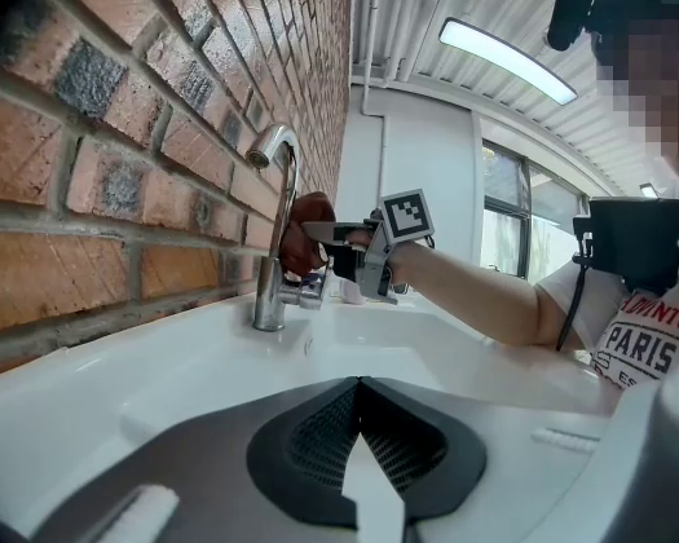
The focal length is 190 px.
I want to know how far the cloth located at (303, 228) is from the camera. 28.1 cm.
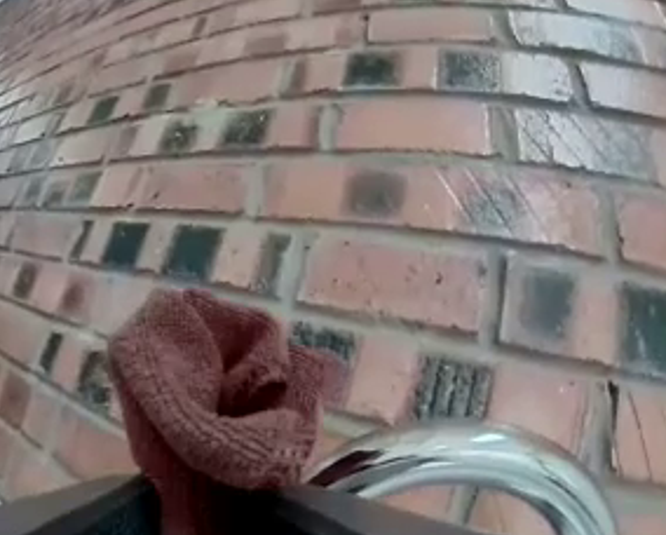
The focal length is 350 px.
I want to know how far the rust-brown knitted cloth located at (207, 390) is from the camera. 8.1 cm.
